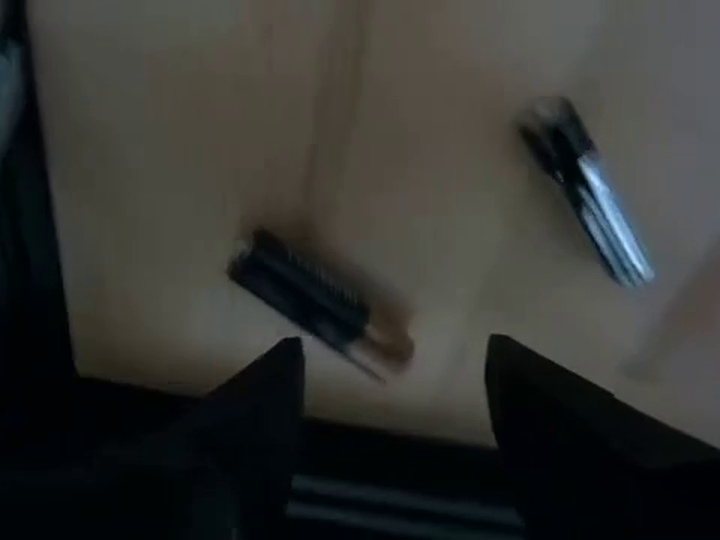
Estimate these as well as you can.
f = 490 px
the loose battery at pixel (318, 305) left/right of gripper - Left
